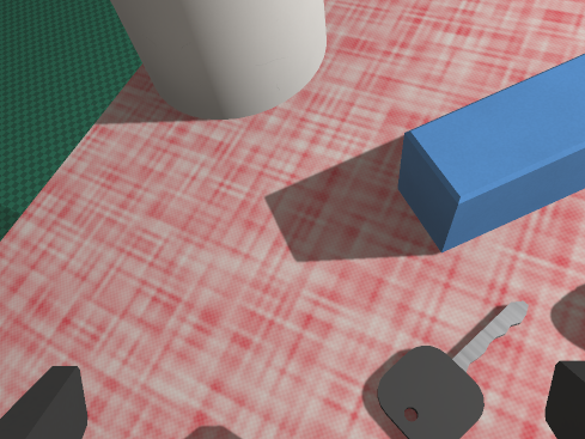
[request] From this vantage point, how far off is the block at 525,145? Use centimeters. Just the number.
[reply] 14.8
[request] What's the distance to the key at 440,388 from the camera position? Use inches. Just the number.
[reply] 5.9
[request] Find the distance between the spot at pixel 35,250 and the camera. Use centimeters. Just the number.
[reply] 19.4
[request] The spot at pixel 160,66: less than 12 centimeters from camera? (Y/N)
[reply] N
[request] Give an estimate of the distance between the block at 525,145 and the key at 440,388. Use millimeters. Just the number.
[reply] 76
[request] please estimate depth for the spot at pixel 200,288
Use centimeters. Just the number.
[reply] 17.7
